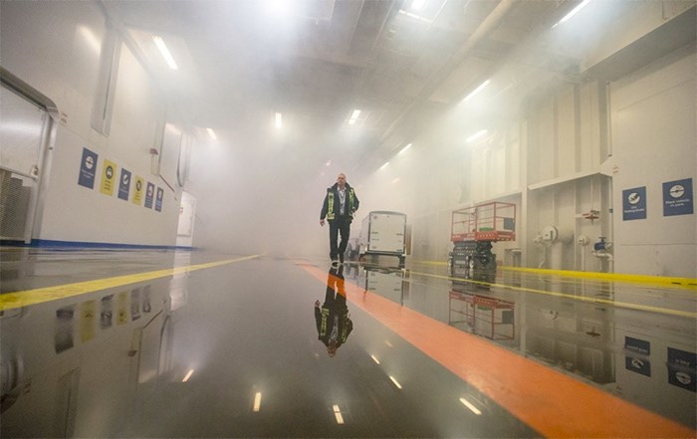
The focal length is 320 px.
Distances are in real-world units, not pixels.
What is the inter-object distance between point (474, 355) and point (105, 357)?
3.00 feet

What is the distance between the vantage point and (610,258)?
287 inches

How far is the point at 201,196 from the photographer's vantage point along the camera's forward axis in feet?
58.4

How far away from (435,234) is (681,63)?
10.0 meters

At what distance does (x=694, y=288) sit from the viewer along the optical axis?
481 centimetres

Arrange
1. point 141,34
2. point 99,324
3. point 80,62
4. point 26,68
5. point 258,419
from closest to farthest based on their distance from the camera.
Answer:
point 258,419, point 99,324, point 26,68, point 80,62, point 141,34

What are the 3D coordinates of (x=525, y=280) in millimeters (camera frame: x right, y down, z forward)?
(2734, 940, 4949)

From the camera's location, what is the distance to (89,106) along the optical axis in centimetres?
723

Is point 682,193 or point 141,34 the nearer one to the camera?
point 682,193

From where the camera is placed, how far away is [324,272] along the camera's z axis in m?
4.04

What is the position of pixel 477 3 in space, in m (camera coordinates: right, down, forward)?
(2.78, -4.66, 6.90)

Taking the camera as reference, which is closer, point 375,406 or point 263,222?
point 375,406

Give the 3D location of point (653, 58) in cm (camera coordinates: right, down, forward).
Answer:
(642, -339, 673)

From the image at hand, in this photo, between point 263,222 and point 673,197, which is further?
point 263,222

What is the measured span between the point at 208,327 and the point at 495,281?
4.05 metres

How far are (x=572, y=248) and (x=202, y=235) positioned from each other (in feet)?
57.0

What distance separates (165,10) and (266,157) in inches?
438

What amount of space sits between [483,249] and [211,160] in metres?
15.1

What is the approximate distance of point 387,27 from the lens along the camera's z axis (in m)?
7.37

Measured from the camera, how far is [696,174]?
5.66 m

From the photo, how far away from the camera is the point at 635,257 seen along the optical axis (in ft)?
21.5

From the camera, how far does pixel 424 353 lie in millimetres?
883

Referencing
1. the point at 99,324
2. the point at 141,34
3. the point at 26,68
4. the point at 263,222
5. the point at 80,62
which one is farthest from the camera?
the point at 263,222
